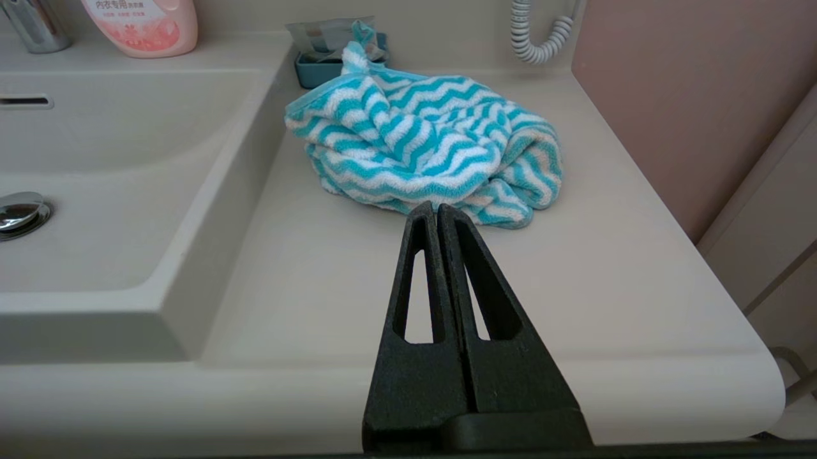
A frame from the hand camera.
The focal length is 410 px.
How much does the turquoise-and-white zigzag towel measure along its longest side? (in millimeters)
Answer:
Roughly 234 mm.
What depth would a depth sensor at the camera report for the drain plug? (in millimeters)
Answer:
I'd say 445 mm.
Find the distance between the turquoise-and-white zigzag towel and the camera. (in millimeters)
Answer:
It's about 312 mm away.
